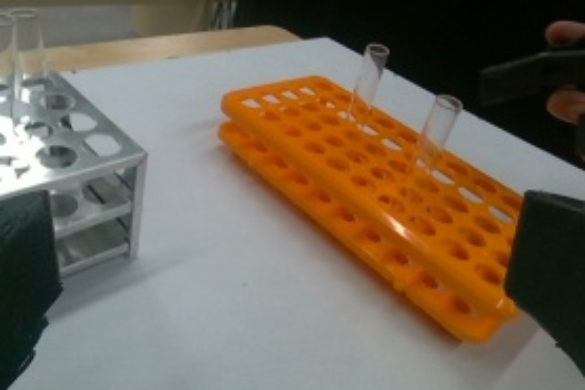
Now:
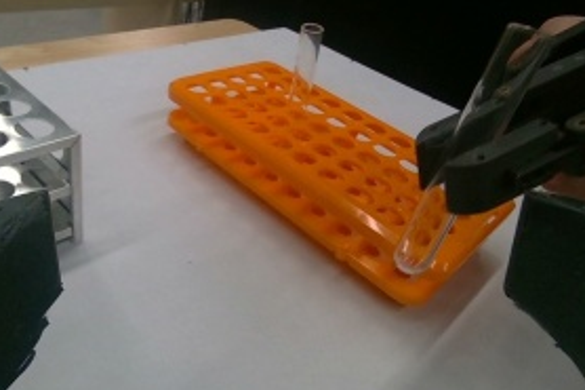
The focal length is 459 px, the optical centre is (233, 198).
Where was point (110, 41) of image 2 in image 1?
[153, 44]
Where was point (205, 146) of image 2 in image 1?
[256, 162]
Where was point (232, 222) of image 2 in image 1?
[284, 243]
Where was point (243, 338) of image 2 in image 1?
[300, 368]
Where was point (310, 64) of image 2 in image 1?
[371, 85]
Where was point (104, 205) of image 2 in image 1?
[156, 219]
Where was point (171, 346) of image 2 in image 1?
[229, 374]
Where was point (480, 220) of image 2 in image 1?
hidden
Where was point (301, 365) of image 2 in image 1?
out of view
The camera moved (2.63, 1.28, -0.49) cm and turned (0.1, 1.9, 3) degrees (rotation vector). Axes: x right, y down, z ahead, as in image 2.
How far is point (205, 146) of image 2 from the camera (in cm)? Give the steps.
Same point in image 1: (256, 162)
Lens distortion: small
With the camera's turn undone = (256, 162) rotated by (-0.1, -1.9, -3) degrees = (239, 162)
Parallax in x = 239 - 205 = 34 px
Pixels from centre = 239 - 233 = 6 px
Depth = (focal length × move right - pixels from centre × move ahead) / parallax = (459 × 2.63 - 6 × (-0.49)) / 34 = (1207.17 - (-2.94)) / 34 = 1210.11 / 34 = 35.6 cm
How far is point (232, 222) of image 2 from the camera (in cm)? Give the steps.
Same point in image 1: (284, 243)
Lens distortion: small
With the camera's turn undone = (284, 243) rotated by (-0.1, -1.9, -3) degrees = (271, 241)
Parallax in x = 271 - 232 = 39 px
Pixels from centre = 271 - 233 = 38 px
Depth = (focal length × move right - pixels from centre × move ahead) / parallax = (459 × 2.63 - 38 × (-0.49)) / 39 = (1207.17 - (-18.62)) / 39 = 1225.79 / 39 = 31.4 cm
